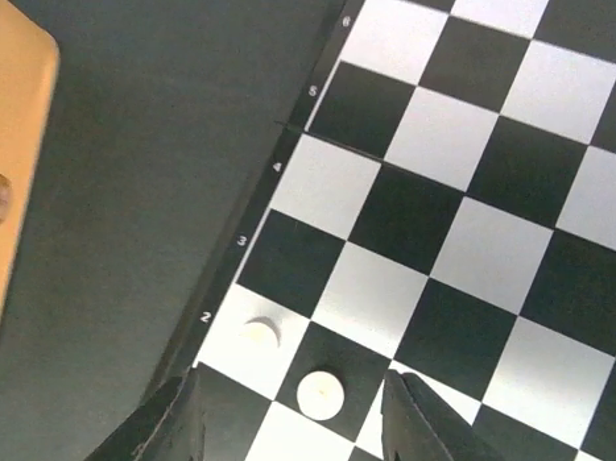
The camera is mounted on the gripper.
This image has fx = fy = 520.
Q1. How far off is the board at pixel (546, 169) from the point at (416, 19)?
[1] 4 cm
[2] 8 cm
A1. 2

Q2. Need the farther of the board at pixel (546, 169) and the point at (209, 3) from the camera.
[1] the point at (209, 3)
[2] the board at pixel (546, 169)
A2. 1

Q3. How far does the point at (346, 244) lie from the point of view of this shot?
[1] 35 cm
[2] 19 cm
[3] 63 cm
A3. 2

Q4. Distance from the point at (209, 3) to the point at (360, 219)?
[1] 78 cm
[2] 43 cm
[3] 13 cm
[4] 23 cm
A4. 3

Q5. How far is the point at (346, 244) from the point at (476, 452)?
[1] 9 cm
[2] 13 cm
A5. 2

